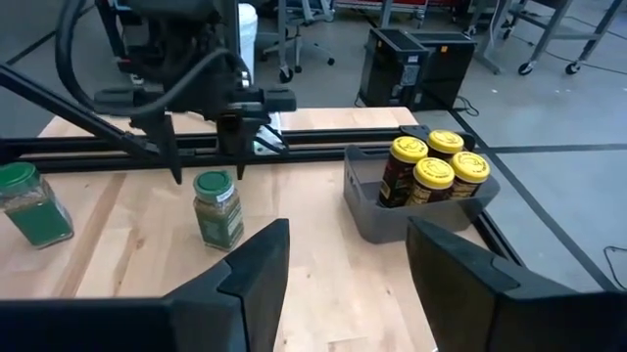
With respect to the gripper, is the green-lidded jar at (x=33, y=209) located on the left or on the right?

left

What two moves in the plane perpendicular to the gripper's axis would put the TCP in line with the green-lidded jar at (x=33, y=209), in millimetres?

left: 341 millimetres; down: 111 millimetres

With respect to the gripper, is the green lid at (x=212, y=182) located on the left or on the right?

left

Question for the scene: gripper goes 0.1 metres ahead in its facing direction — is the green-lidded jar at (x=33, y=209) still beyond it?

yes

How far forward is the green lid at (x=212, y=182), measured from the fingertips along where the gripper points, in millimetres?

roughly 245 millimetres

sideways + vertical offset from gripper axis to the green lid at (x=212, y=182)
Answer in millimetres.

left: 131 millimetres; down: 80 millimetres

